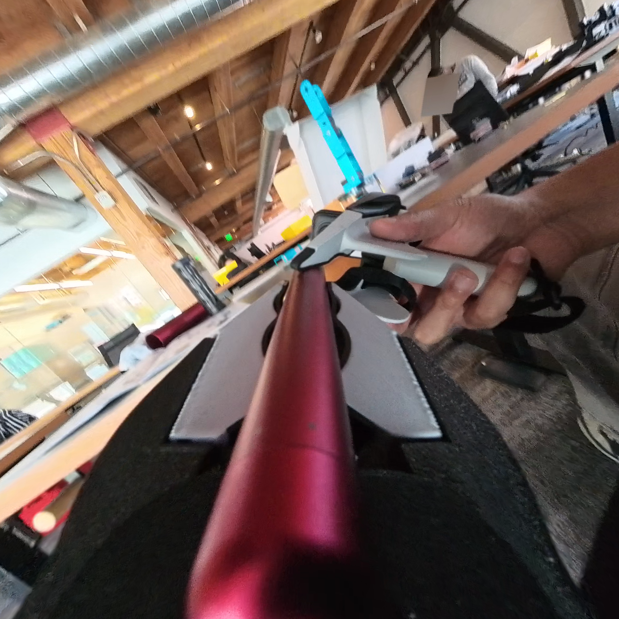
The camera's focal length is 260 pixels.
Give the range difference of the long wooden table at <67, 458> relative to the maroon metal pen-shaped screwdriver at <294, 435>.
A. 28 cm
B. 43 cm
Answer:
A
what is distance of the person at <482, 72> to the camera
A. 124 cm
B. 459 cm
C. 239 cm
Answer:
C
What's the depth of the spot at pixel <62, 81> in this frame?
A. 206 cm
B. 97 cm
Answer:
A
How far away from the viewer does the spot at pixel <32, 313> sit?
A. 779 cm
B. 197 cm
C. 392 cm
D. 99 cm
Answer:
C
